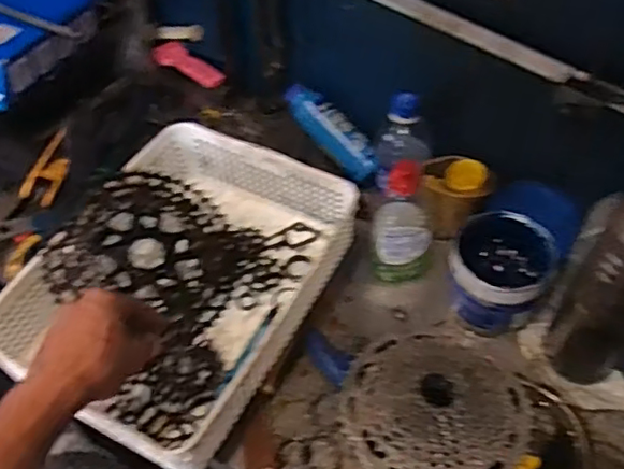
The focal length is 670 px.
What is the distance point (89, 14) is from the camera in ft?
2.761

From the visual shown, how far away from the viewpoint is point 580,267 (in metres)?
0.626

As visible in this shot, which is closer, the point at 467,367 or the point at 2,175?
the point at 467,367

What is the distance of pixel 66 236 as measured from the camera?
0.675 meters

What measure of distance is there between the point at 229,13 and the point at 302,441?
0.562 meters

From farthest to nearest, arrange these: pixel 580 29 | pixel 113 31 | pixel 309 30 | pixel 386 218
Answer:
pixel 113 31, pixel 309 30, pixel 386 218, pixel 580 29

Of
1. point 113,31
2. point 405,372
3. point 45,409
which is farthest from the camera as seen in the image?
point 113,31

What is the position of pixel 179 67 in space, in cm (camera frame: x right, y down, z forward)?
(-19.5, -24.6, 98.6)

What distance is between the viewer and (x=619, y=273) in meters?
0.546

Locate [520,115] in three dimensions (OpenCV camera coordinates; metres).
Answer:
(0.234, -0.133, 0.743)

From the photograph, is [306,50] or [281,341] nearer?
[281,341]

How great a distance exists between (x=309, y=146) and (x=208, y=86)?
203 millimetres

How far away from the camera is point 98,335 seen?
19.47 inches

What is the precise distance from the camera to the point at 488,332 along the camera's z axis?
71.6 centimetres

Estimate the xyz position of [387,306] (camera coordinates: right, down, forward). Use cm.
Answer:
(8.5, 8.1, 75.1)

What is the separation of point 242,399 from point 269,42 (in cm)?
45.7

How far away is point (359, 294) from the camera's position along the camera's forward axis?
2.538 feet

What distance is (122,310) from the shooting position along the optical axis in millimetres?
522

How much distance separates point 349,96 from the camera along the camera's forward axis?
33.36 inches

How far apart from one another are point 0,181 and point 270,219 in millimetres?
357

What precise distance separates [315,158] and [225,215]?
0.169 metres

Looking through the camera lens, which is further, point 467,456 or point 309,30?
point 309,30

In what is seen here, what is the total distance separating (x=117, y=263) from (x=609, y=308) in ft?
1.555
